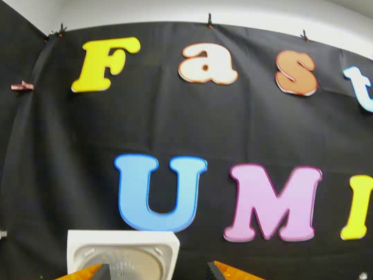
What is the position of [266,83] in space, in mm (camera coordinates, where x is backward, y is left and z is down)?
(-832, -328, -263)

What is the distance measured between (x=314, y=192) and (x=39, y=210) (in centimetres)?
105.1

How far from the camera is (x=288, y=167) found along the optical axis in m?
0.737

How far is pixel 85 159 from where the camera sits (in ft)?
2.481

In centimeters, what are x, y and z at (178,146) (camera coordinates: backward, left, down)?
(-78.1, 2.6, 2.5)

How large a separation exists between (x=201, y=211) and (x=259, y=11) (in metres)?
1.188

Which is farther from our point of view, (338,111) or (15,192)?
(338,111)

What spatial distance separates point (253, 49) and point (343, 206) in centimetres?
82.3

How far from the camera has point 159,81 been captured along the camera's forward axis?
0.856 meters

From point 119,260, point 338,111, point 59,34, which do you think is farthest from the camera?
point 59,34

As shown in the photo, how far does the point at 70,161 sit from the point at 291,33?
1242mm

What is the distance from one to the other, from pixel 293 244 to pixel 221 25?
1.100 m

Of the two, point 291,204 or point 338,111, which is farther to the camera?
point 338,111

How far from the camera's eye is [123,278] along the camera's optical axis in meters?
0.365

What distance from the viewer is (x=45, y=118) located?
0.786 metres

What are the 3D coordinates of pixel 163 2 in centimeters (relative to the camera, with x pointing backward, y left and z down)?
(-101.8, 9.0, -88.0)

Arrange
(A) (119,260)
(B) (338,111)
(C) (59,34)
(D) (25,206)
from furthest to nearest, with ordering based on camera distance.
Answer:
(C) (59,34), (B) (338,111), (D) (25,206), (A) (119,260)

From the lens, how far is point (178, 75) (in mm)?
867

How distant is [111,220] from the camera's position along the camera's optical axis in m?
0.702

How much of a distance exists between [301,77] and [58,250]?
1260 millimetres

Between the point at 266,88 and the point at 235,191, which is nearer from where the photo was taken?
the point at 235,191

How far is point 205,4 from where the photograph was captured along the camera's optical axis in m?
1.023

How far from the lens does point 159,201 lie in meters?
0.726
